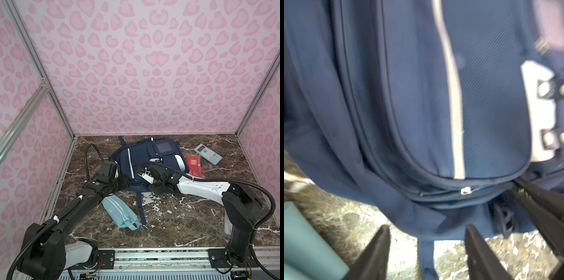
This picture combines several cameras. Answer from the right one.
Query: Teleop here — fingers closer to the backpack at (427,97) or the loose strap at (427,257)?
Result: The backpack.
